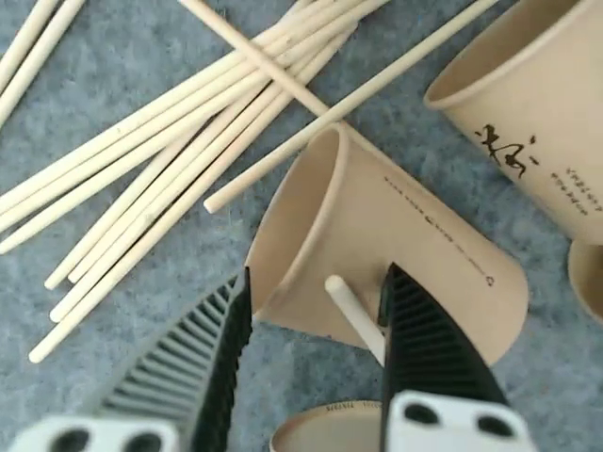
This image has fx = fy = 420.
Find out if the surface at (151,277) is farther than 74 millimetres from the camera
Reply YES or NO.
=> YES.
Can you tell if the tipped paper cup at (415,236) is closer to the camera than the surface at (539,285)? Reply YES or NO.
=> YES.
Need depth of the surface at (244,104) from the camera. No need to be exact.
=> About 175 millimetres.
